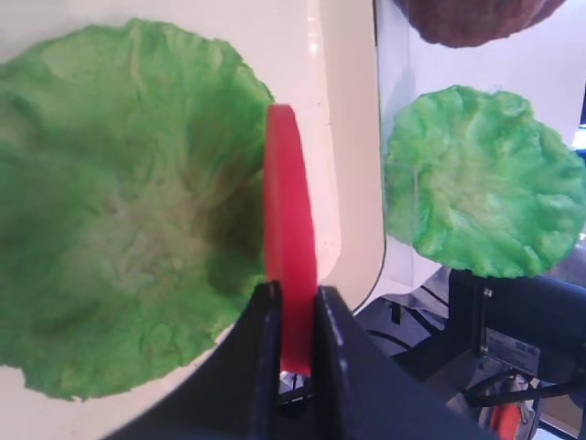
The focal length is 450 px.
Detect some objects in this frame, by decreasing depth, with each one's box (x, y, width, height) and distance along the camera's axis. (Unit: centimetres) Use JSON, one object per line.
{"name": "green lettuce leaf", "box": [385, 85, 201, 193], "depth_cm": 26.3}
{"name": "green lettuce leaf", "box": [0, 19, 273, 380], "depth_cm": 13.6}

